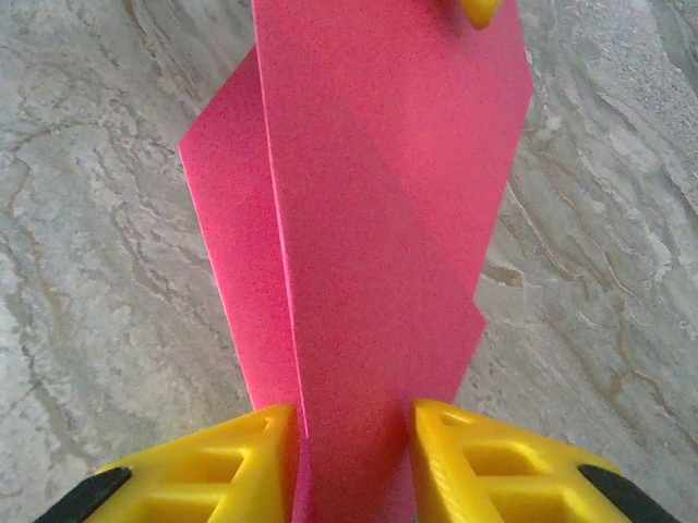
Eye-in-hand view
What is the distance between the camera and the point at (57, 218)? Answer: 4.0 inches
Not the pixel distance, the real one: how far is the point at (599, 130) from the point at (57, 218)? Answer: 7.3 inches
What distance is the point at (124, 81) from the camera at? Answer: 4.7 inches
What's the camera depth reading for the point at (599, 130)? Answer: 6.6 inches
